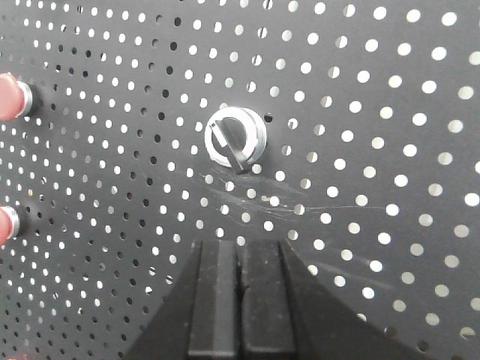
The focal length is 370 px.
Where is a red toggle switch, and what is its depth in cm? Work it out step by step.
Location: (16, 93)
Edges: (16, 79), (16, 117)
Span in pixels = 117 − 79 = 38 px
Physical span ≈ 3.2 cm
Distance = focal length × physical span ÷ span in pixels = 370 × 3.2 ÷ 38 = 31.2 cm
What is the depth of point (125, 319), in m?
0.31
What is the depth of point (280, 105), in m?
0.23
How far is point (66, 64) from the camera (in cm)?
31.4
